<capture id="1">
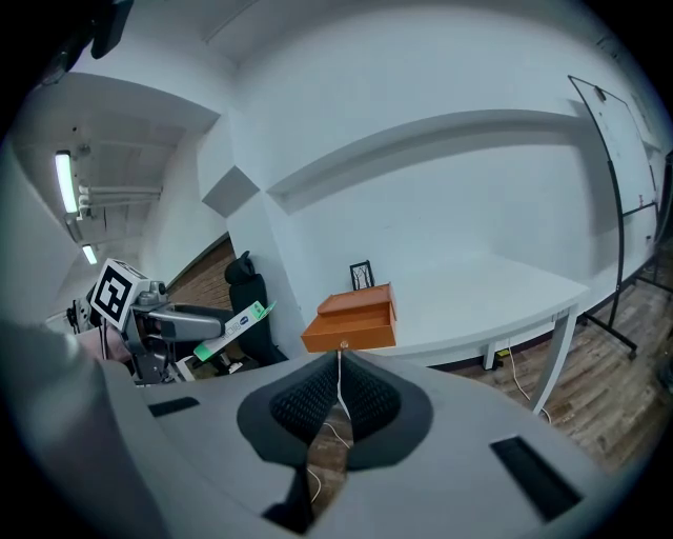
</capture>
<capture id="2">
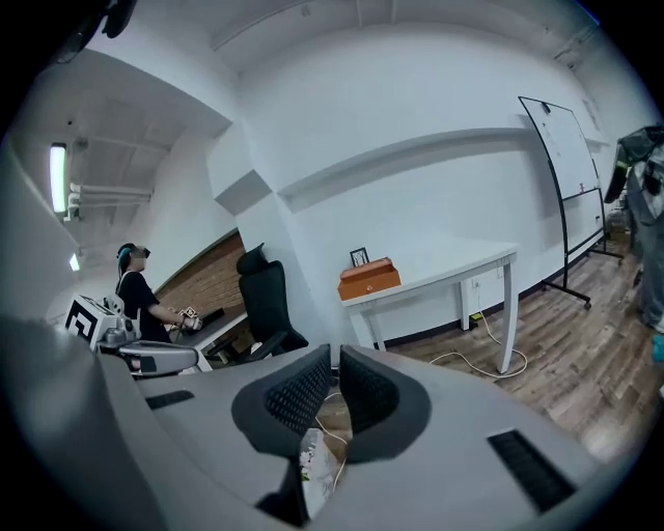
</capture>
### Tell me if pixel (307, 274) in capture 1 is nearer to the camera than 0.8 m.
Nope

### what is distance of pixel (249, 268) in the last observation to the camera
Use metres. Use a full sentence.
From where the picture was taken, pixel (249, 268) in the last observation is about 1.116 m away.

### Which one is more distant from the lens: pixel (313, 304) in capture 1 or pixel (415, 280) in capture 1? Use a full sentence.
Checking pixel (313, 304) in capture 1 against pixel (415, 280) in capture 1, the farther from the camera turns out to be pixel (313, 304) in capture 1.

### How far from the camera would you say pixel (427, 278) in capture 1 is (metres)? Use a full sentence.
The distance between the camera and pixel (427, 278) in capture 1 comes out to 0.820 m.

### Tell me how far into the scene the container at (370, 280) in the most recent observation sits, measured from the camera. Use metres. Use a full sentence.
The container at (370, 280) in the most recent observation is at a depth of 0.605 m.

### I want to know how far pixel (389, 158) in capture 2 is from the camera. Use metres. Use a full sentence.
Measured from the camera, pixel (389, 158) in capture 2 is 1.040 m away.

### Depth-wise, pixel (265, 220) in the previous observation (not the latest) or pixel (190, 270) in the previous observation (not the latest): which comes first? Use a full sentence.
Comparing how far pixel (265, 220) in the previous observation (not the latest) and pixel (190, 270) in the previous observation (not the latest) are from the camera, the nearer is pixel (265, 220) in the previous observation (not the latest).

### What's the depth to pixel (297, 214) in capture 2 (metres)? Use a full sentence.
In camera coordinates, pixel (297, 214) in capture 2 has a depth of 1.277 m.

